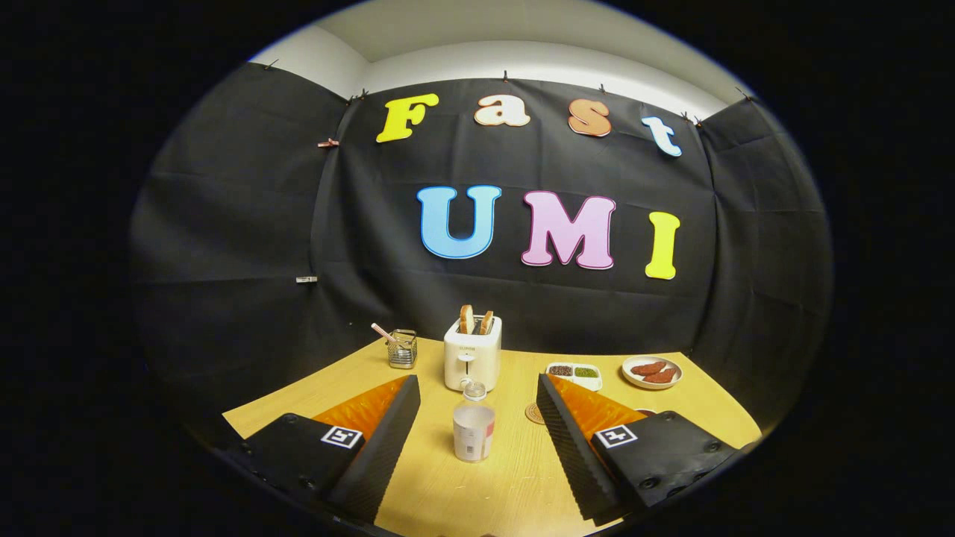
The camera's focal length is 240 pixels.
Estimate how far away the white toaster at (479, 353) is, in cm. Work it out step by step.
Actual size ≈ 11.8 cm
Edges: (445, 352), (499, 354)
Size in pixels = sqrt((499 - 445)^2 + (354 - 352)^2) = 54 px
Distance = focal length * actual size / size in pixels = 240 * 11.8 / 54 = 52.4 cm
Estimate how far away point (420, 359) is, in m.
0.693
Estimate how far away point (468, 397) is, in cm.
27.3
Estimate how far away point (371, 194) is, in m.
0.879
